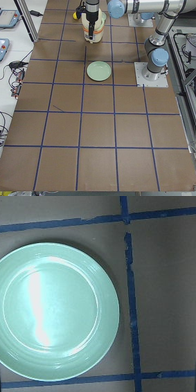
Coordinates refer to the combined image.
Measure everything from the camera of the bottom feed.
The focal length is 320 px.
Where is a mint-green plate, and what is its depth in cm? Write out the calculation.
Pixel: (48, 312)
Endpoints: (48, 242), (48, 381)
Span in the image = 381 − 242 = 139 px
Real span ≈ 20.8 cm
Depth = focal length × real span ÷ span in the image = 320 × 20.8 ÷ 139 = 47.9 cm
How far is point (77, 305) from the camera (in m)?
0.48
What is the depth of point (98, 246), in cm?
46.9
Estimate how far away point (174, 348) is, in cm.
48.3
